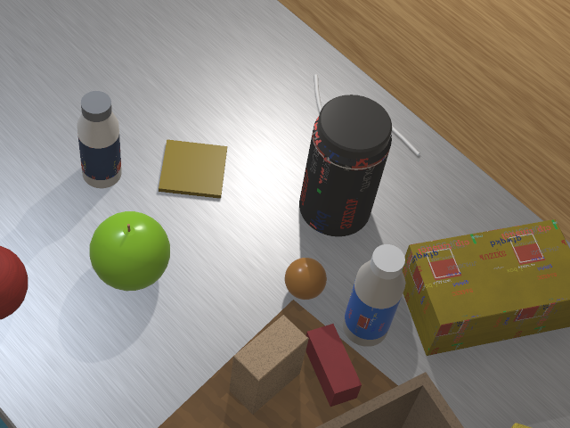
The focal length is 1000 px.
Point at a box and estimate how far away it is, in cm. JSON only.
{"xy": [488, 286], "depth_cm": 98.6}
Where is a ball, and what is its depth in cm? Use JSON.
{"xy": [305, 278], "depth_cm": 99.8}
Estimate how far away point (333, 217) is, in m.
1.044
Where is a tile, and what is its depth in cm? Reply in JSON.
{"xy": [193, 168], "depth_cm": 110.5}
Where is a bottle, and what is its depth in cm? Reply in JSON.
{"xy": [375, 297], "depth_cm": 93.2}
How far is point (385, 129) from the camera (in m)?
0.975
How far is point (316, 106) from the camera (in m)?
1.183
